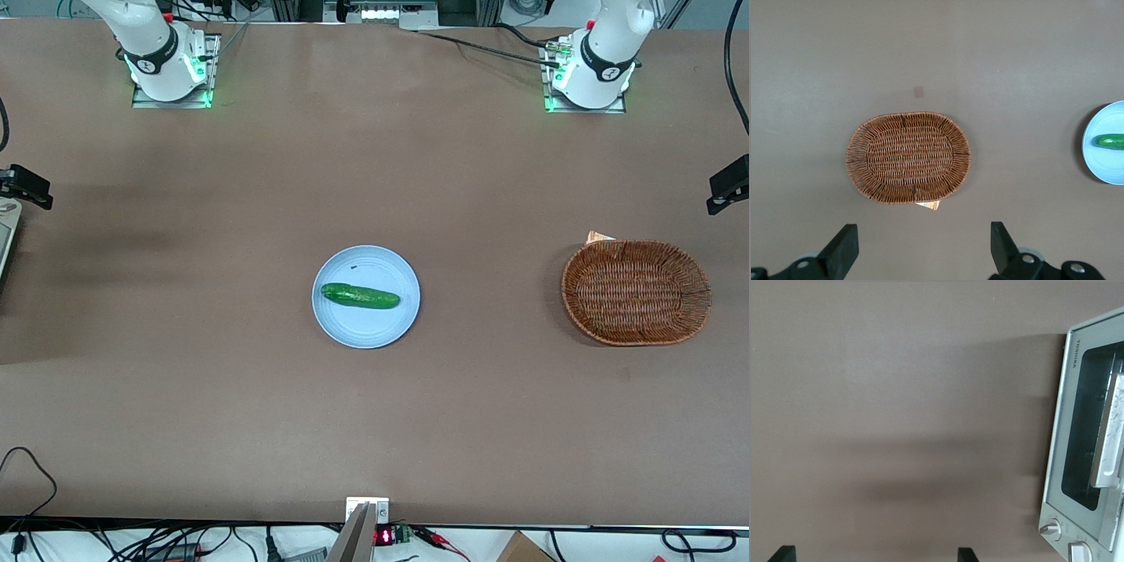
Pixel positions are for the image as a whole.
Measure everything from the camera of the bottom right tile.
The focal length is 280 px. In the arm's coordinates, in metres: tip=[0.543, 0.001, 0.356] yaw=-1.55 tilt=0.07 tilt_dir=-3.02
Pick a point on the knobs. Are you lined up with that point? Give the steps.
Knobs: pixel (1050, 529)
Spot straight below the gripper: (893, 443)
Gap right in the image ≈ 0.260 m
Gap up in the image ≈ -0.135 m
Image right, in the arm's axes = (cos(yaw), sin(yaw)) = (cos(-1.55), sin(-1.55)) = (0.021, -1.000)
Image up, in the arm's axes = (-sin(yaw), cos(yaw)) = (1.000, 0.021)
Move = gap right · image right + gap up · image up = 0.260 · (0.021, -1.000) + (-0.135) · (1.000, 0.021) = (-0.130, -0.263) m
New position = tip + move = (0.543, 0.001) + (-0.130, -0.263) = (0.413, -0.262) m
Length of the move = √((-0.130)² + (-0.263)²) = 0.293 m
Lined up (within 0.02 m)? 0.293 ≥ 0.02, so no
